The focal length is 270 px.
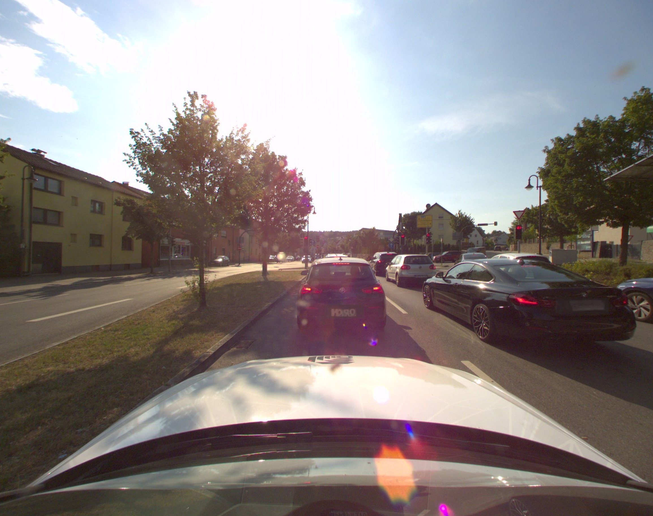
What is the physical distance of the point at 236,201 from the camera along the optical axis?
646 centimetres

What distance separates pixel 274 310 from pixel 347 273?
3.10 m

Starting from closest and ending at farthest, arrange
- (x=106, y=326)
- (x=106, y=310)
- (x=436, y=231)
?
(x=106, y=326), (x=106, y=310), (x=436, y=231)

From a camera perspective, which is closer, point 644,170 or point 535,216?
point 644,170

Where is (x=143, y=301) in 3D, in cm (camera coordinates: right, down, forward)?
(-611, 141, 919)

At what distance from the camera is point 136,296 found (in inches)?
407

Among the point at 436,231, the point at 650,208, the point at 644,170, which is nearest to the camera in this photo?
the point at 644,170

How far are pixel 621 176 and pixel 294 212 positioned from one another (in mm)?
14557

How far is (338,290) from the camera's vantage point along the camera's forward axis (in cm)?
502

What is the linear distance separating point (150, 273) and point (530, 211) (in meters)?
34.3

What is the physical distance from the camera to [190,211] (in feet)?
21.2

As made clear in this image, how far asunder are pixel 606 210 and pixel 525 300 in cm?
1413

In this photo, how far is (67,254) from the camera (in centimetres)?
2013

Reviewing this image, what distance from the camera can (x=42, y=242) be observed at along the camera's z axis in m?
18.4

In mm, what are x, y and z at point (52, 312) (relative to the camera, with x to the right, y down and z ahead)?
(-7545, 1461, 7583)

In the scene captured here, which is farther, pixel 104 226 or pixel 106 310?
pixel 104 226

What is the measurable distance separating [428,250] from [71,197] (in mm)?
52501

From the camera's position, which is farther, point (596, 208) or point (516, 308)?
point (596, 208)

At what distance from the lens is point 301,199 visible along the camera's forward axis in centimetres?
1702

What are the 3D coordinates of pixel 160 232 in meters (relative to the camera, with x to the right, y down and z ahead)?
(-14.71, -2.22, 24.28)

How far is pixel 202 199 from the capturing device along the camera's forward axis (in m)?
6.22

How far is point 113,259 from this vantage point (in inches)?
963

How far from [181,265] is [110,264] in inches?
467
